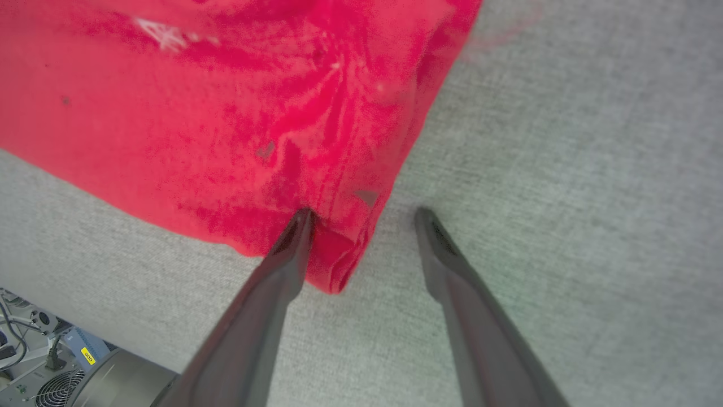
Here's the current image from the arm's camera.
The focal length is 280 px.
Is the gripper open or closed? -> It is open.
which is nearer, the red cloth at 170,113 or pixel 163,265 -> red cloth at 170,113
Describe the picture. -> An open two-fingered gripper is over a crumpled red cloth on a grey surface, with some machinery visible in the lower left corner.
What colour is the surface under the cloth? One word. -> Grey
